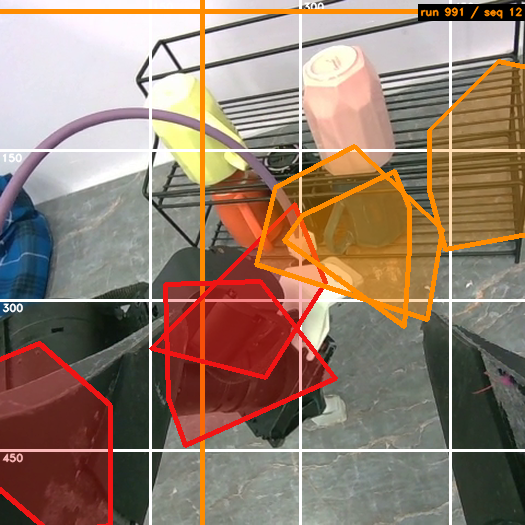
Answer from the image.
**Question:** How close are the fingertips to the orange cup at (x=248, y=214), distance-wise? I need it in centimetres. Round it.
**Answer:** 42 cm

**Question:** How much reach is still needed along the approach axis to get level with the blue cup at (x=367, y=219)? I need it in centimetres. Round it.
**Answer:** 29 cm

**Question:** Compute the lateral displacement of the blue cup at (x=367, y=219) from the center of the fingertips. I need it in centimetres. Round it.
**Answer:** 7 cm right

